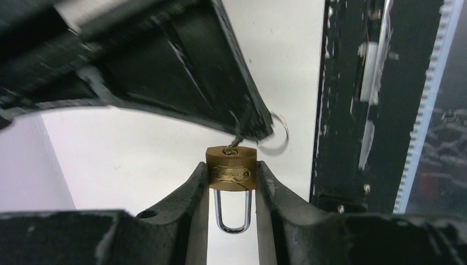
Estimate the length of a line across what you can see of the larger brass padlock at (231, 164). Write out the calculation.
Physical size: about 2.7 cm
Opposite edges: (231, 148), (231, 191)
Size in the image = 191 - 148 = 43 px
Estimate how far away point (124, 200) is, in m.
0.619
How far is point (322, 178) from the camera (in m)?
0.370
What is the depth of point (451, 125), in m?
0.277
